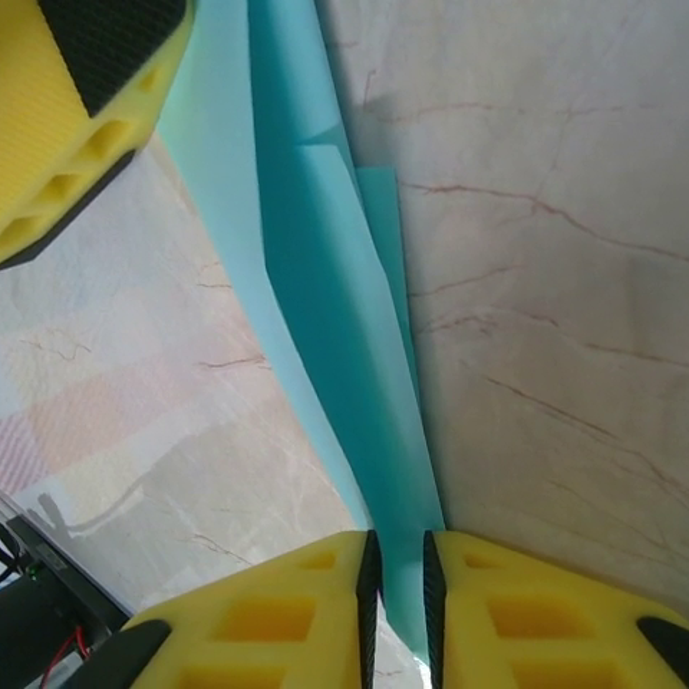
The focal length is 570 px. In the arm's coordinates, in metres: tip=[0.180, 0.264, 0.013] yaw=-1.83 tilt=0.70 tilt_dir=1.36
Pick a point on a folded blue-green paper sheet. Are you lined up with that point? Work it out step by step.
Folded blue-green paper sheet: pixel (348, 317)
Spot straight below the gripper: (408, 550)
Error right in the image ≈ -0.011 m
Error up in the image ≈ 0.041 m
Image right, in the arm's axes = (cos(yaw), sin(yaw)) = (cos(-1.83), sin(-1.83)) = (-0.256, -0.967)
Image up, in the arm's axes = (-sin(yaw), cos(yaw)) = (0.967, -0.256)
Move = error right · image right + error up · image up = -0.011 · (-0.256, -0.967) + 0.041 · (0.967, -0.256) = (0.042, 0.000) m
Target = tip + move = (0.180, 0.264) + (0.042, 0.000) = (0.222, 0.264) m
Distance to move = √(0.042² + 0.000²) = 0.042 m
Lined up (within 0.02 m)? 0.042 ≥ 0.02, so no
